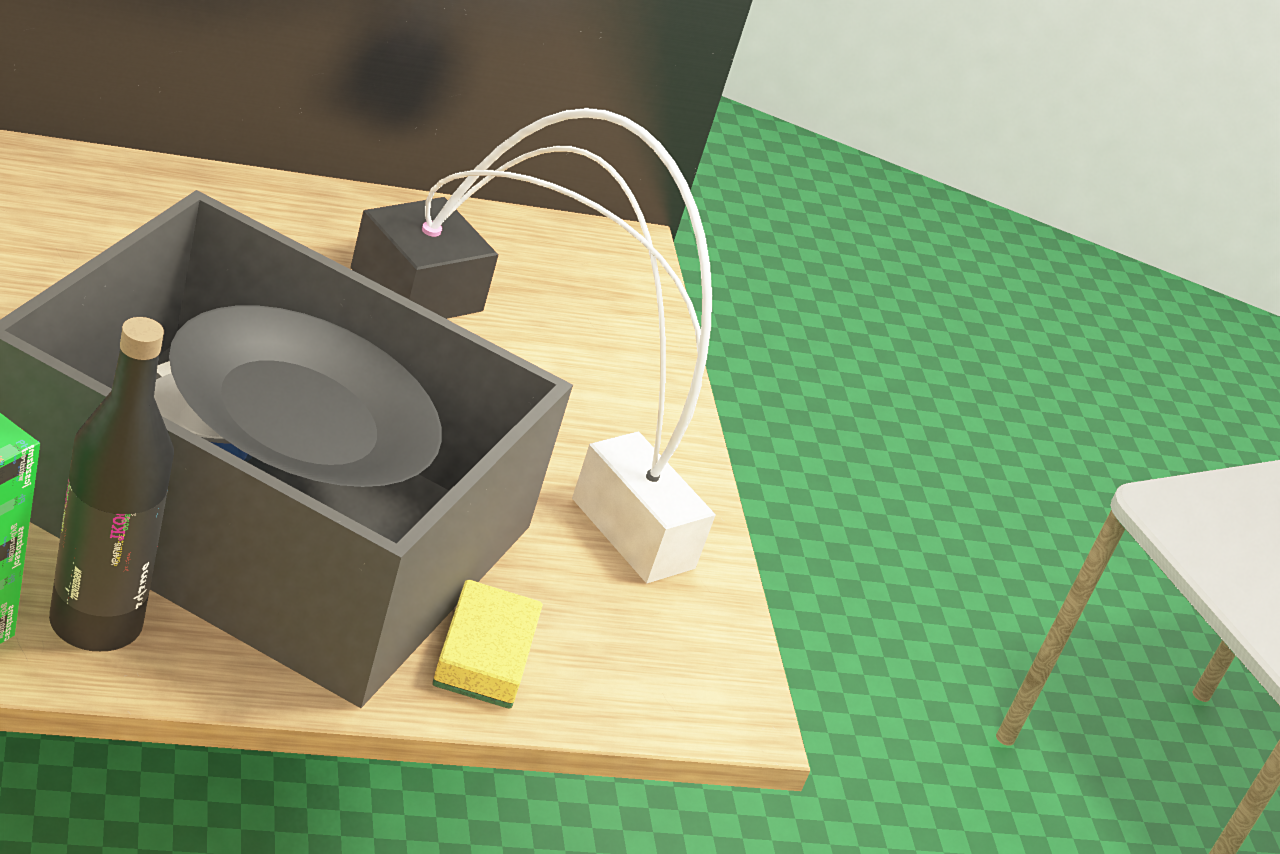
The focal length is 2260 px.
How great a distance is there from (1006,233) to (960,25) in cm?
40.7

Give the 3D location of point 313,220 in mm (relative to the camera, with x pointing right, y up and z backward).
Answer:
(-344, 218, -2388)

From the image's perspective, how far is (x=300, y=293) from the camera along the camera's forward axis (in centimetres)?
206.3

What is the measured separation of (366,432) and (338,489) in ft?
0.407

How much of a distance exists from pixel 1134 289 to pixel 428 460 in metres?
2.651

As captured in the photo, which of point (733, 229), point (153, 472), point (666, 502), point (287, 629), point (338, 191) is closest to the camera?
point (153, 472)

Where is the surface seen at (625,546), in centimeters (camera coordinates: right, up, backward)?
(-1.3, -11.0, -208.5)

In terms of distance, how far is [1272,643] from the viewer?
277.7 cm

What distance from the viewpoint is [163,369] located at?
6.871 ft

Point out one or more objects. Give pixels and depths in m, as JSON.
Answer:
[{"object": "plate", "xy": [305, 395], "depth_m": 1.959}, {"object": "bottle", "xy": [114, 504], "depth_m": 1.735}]

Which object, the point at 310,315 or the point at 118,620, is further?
the point at 310,315

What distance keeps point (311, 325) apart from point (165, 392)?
14.1cm

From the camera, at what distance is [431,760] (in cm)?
186.8

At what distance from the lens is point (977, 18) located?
13.891 ft

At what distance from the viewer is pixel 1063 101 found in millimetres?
4271

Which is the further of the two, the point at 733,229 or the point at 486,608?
the point at 733,229

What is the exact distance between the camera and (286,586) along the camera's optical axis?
1.828 m

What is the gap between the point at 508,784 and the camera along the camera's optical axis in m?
2.897
